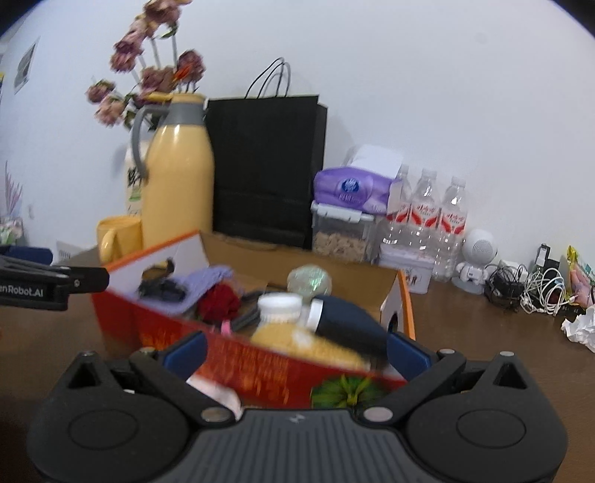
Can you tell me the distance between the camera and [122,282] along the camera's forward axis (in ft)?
0.950

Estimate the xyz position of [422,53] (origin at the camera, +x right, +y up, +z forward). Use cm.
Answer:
(27.7, 47.9, 43.0)

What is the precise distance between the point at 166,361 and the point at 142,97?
56.4 cm

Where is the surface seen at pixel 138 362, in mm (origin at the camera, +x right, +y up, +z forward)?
(-52, -30, 75)

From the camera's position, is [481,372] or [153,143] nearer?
[481,372]

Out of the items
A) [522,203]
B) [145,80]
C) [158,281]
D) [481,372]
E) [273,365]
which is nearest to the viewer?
[481,372]

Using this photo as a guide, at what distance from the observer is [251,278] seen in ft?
1.460

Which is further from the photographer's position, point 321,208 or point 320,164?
point 320,164

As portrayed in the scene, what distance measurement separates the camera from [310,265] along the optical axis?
406 millimetres

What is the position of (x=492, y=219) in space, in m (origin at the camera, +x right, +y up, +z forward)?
(0.442, 0.113, 0.513)

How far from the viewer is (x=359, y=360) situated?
21.6 cm

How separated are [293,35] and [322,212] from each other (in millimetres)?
461

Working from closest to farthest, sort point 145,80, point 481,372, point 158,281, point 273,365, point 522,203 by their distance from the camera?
point 481,372, point 273,365, point 158,281, point 145,80, point 522,203

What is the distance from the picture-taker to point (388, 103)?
1.637 feet

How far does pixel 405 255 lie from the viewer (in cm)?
47.7

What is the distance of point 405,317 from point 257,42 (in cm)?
69.1

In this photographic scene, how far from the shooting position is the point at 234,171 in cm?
53.3

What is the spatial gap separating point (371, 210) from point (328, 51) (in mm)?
402

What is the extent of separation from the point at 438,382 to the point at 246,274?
399 millimetres

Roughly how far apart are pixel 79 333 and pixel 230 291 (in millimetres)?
207

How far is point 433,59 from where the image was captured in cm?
42.8

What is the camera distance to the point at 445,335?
35.3cm

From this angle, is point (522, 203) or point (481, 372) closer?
point (481, 372)
